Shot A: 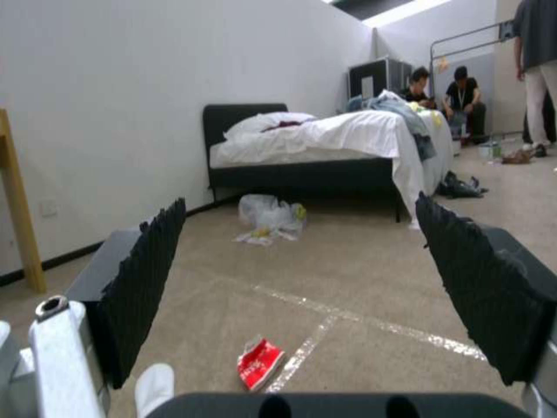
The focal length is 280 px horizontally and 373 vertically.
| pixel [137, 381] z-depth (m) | 0.9 |
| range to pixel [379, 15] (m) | 6.1 |
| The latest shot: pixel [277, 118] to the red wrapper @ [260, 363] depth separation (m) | 2.2 |
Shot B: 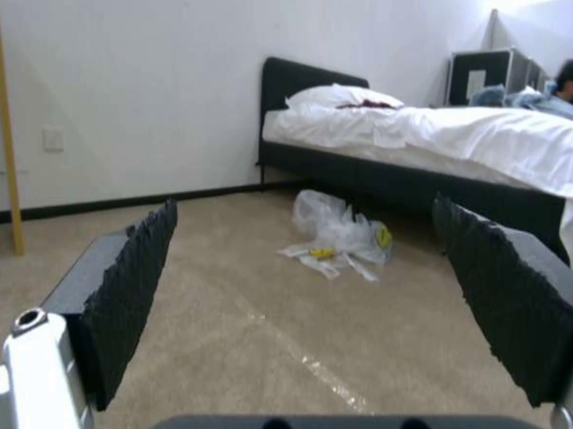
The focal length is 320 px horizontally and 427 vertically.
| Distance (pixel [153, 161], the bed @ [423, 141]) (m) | 1.6 |
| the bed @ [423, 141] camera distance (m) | 1.6 |
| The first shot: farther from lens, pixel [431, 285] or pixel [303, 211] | pixel [303, 211] |
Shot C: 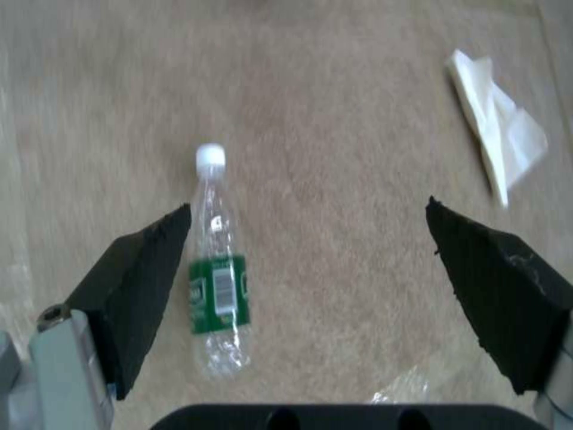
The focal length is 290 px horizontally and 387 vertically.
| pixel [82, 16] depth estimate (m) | 0.3 |
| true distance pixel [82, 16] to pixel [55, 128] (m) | 0.1 |
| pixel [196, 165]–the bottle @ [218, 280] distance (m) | 0.1 |
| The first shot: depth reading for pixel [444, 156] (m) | 2.5 |
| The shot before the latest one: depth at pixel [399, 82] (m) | 3.9 |
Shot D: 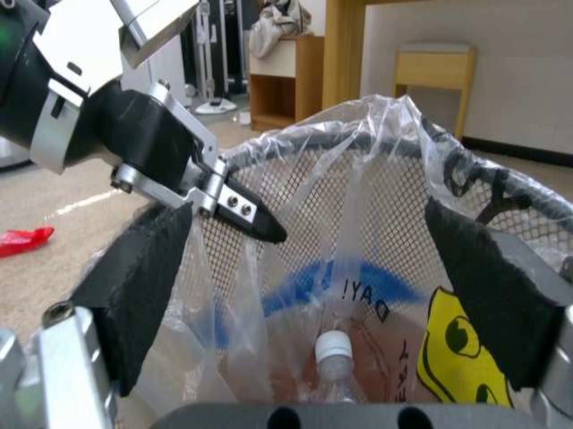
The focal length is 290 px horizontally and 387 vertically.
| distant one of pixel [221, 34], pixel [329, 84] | pixel [221, 34] |
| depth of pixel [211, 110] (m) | 2.6 |
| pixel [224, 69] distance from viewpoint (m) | 3.0 |
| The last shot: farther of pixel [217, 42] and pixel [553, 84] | pixel [217, 42] |
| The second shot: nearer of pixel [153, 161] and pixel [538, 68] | pixel [153, 161] |
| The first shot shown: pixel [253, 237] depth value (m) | 1.9 |
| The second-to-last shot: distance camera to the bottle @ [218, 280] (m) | 0.3 |
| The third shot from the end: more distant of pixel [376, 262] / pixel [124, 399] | pixel [376, 262] |
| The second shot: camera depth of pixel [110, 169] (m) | 1.9 |
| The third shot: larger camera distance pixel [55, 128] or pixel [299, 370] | pixel [299, 370] |
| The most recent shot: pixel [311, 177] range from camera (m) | 0.2 |
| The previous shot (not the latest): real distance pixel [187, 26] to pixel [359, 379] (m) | 0.4 |
